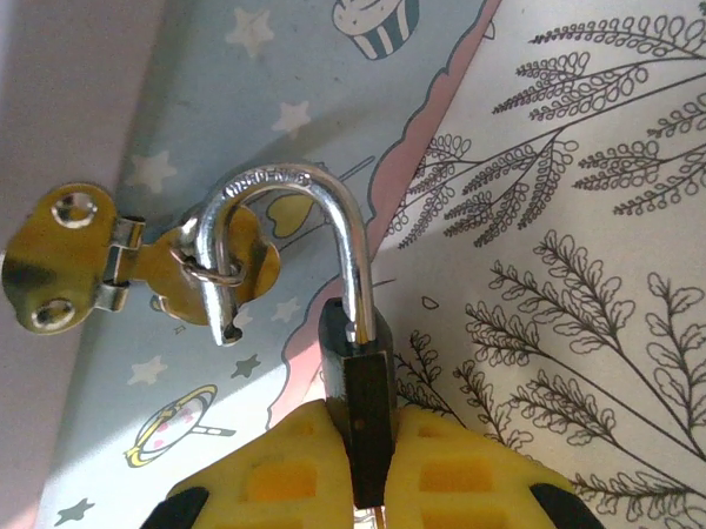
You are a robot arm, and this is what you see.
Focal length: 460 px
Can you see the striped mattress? Nope
At which pixel can you see the curved silver steel shackle, and how far away, in inches? Write "missing" for anything that's not in the picture. x=352, y=261, 3 inches
